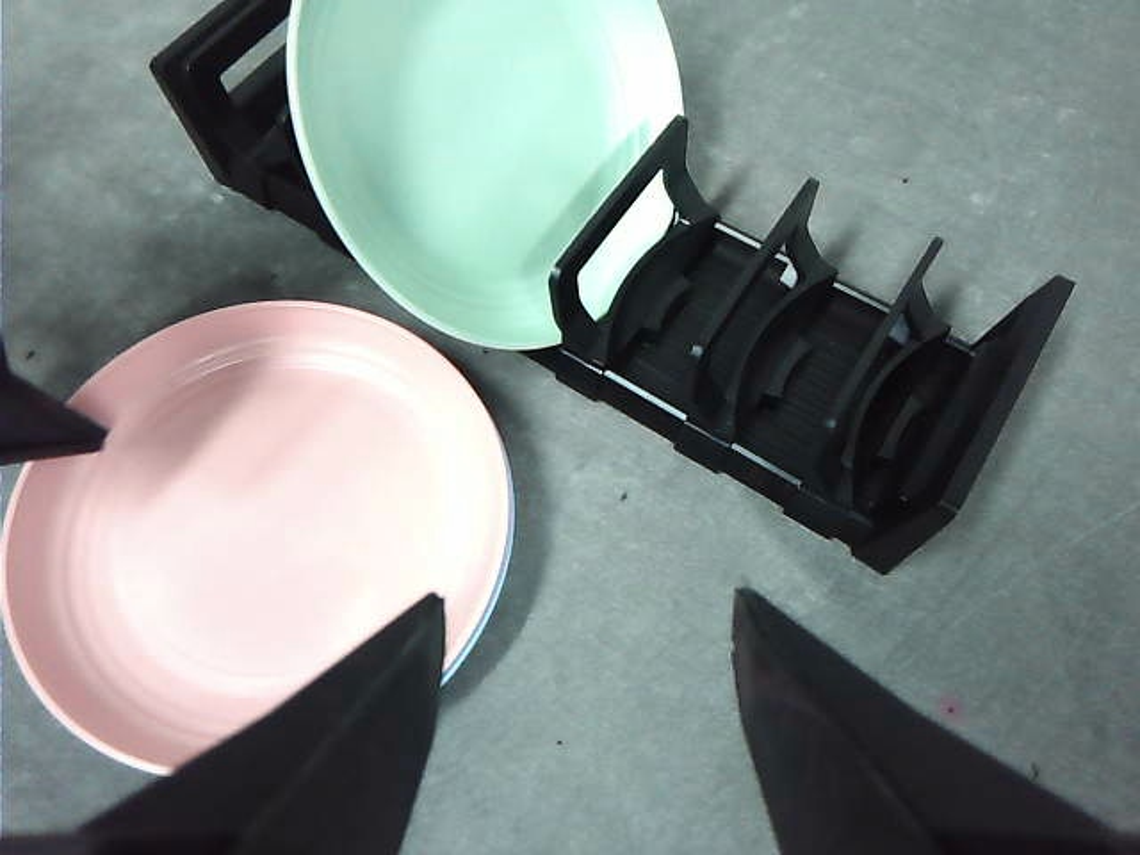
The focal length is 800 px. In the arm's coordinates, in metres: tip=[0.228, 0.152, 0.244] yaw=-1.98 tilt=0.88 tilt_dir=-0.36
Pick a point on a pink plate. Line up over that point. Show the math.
Pink plate: at (298, 476)
Going straight down, the gripper lands at: (616, 776)
Error right in the image ~ -0.142 m
Error up in the image ~ 0.124 m
Image right, in the arm's axes = (cos(yaw), sin(yaw)) = (cos(-1.98), sin(-1.98)) = (-0.398, -0.917)
Image up, in the arm's axes = (-sin(yaw), cos(yaw)) = (0.917, -0.398)
Move = error right * image right + error up * image up = -0.142 * (-0.398, -0.917) + 0.124 * (0.917, -0.398) = (0.170, 0.081) m
Target = tip + move = (0.228, 0.152) + (0.170, 0.081) = (0.398, 0.233) m
Distance to move = sqrt(0.170**2 + 0.081**2) = 0.188 m
Lined up before the move (within 0.02 m)? 0.188 >= 0.02, so no
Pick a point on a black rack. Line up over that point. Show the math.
Black rack: at (841, 401)
Going straight down, the gripper lands at: (616, 776)
Error right in the image ~ 0.088 m
Error up in the image ~ 0.122 m
Image right, in the arm's axes = (cos(yaw), sin(yaw)) = (cos(-1.98), sin(-1.98)) = (-0.398, -0.917)
Image up, in the arm's axes = (-sin(yaw), cos(yaw)) = (0.917, -0.398)
Move = error right * image right + error up * image up = 0.088 * (-0.398, -0.917) + 0.122 * (0.917, -0.398) = (0.077, -0.129) m
Target = tip + move = (0.228, 0.152) + (0.077, -0.129) = (0.305, 0.023) m
Distance to move = sqrt(0.077**2 + (-0.129)**2) = 0.150 m
Lined up before the move (within 0.02 m)? 0.150 >= 0.02, so no
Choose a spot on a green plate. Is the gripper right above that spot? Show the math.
Green plate: at (469, 129)
Going straight down, the gripper lands at: (616, 776)
Error right in the image ~ -0.060 m
Error up in the image ~ 0.255 m
Image right, in the arm's axes = (cos(yaw), sin(yaw)) = (cos(-1.98), sin(-1.98)) = (-0.398, -0.917)
Image up, in the arm's axes = (-sin(yaw), cos(yaw)) = (0.917, -0.398)
Move = error right * image right + error up * image up = -0.060 * (-0.398, -0.917) + 0.255 * (0.917, -0.398) = (0.258, -0.046) m
Target = tip + move = (0.228, 0.152) + (0.258, -0.046) = (0.486, 0.106) m
Distance to move = sqrt(0.258**2 + (-0.046)**2) = 0.262 m
Lined up (within 0.02 m)? 0.262 >= 0.02, so no
